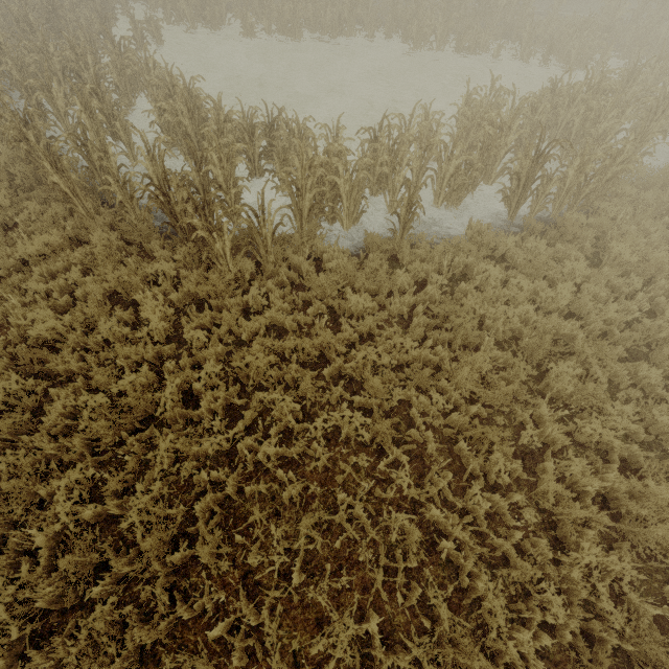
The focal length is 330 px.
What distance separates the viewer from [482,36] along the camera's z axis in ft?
46.6

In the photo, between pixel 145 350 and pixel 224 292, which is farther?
pixel 224 292

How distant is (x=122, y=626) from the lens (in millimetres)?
3730

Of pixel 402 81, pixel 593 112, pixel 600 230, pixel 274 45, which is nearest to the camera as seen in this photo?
pixel 600 230

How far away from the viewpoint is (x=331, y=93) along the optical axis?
13.0 meters

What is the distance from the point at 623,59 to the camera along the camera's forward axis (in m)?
14.4

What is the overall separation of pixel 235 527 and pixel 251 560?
2.26 feet

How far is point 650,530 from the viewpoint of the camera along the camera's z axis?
404 centimetres

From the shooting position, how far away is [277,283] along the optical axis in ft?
21.4

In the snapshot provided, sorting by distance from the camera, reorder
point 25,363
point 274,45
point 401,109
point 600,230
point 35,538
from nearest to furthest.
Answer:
point 35,538 < point 25,363 < point 600,230 < point 401,109 < point 274,45

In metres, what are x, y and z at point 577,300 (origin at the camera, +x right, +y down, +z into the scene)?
(4.59, -0.64, 6.32)

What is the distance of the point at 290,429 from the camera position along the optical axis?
16.5 feet

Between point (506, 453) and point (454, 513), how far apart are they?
1.28 m

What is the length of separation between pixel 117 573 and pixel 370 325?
15.6ft

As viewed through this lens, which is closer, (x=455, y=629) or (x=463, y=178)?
(x=455, y=629)

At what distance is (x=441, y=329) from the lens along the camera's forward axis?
20.2 ft

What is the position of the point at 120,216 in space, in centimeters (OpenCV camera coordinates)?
(-444, -244, 694)

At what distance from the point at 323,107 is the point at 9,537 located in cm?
1413

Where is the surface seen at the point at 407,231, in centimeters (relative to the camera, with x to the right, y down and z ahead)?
(146, -207, 672)

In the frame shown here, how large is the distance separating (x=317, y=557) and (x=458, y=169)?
7956 mm

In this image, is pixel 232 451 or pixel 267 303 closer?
pixel 232 451

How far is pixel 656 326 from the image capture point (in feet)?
19.3

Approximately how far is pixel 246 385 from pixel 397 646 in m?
3.78
